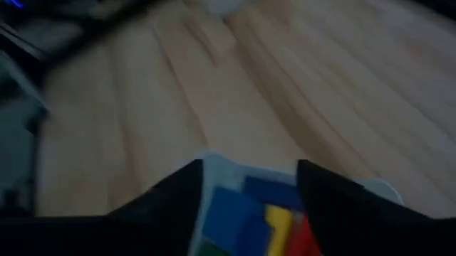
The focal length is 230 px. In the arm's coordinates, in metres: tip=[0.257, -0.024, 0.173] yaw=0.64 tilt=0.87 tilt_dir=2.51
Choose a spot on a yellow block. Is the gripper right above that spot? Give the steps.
Yellow block: pixel (279, 217)
Spot straight below the gripper: (289, 209)
Error right in the image ~ -0.010 m
Error up in the image ~ -0.008 m
Image right, in the arm's axes = (cos(yaw), sin(yaw)) = (cos(0.64), sin(0.64)) = (0.802, 0.597)
Image up, in the arm's axes = (-sin(yaw), cos(yaw)) = (-0.597, 0.802)
Move = error right * image right + error up * image up = -0.010 * (0.802, 0.597) + (-0.008) * (-0.597, 0.802) = (-0.003, -0.012) m
Target = tip + move = (0.257, -0.024) + (-0.003, -0.012) = (0.254, -0.036) m
Distance to move = sqrt((-0.003)**2 + (-0.012)**2) = 0.012 m
Lined up (within 0.02 m)? 0.012 < 0.02, so yes
